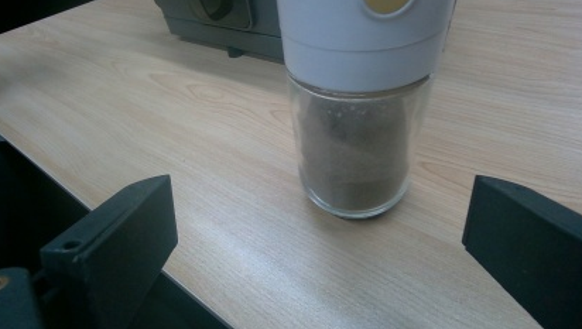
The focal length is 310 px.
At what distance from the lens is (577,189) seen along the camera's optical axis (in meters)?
0.159

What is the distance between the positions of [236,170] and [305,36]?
0.119m

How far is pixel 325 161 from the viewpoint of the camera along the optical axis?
5.17 inches

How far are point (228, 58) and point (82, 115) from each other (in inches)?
5.71

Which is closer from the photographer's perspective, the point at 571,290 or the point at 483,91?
the point at 571,290

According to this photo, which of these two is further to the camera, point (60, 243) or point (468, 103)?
point (468, 103)

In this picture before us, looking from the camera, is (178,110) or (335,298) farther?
(178,110)

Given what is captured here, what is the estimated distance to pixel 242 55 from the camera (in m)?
0.319

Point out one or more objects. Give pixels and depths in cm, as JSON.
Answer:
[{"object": "white-capped jar", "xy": [356, 116], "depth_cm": 10.8}]

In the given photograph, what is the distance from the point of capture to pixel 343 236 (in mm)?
155

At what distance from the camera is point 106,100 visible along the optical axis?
0.283m

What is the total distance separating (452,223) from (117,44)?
0.419 m

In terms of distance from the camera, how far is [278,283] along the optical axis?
0.465 feet

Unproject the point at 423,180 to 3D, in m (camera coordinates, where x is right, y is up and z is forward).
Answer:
(0.076, -0.009, 0.176)

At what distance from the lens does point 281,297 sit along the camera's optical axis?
13.7cm

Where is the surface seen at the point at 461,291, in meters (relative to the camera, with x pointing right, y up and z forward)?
(0.073, -0.054, 0.130)

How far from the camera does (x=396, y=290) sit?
0.438ft

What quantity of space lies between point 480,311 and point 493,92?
0.170 m
